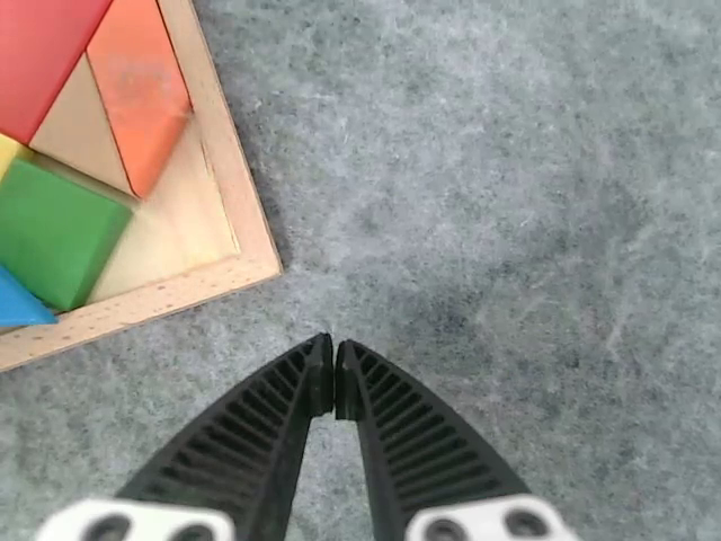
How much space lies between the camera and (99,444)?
0.159 meters

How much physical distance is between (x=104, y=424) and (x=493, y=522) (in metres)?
0.134

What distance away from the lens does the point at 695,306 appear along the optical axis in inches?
6.91

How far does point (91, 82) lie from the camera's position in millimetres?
158

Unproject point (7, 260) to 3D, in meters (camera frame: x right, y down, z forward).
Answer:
(-0.109, -0.003, 0.151)

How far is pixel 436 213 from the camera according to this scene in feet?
0.563

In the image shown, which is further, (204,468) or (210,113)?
(210,113)

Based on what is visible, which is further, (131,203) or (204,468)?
(131,203)

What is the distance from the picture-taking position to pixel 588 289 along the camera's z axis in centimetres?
17.3

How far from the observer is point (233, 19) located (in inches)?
6.80

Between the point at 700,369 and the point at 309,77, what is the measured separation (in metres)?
0.166

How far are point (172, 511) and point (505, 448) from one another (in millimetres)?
121

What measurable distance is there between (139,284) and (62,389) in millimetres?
40

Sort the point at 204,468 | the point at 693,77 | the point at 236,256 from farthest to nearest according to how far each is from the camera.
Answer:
the point at 693,77 → the point at 236,256 → the point at 204,468

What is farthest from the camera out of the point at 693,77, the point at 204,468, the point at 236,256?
the point at 693,77

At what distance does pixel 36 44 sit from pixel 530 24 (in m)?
0.163

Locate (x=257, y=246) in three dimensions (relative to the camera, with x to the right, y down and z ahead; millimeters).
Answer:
(-36, -8, 159)

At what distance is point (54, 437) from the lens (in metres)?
0.158

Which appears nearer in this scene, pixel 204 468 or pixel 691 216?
pixel 204 468

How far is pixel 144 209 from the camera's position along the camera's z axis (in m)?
0.164

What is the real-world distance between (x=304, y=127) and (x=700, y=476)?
178 millimetres

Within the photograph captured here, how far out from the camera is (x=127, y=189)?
0.514ft

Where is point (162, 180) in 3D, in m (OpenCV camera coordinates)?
(-0.068, -0.029, 0.165)
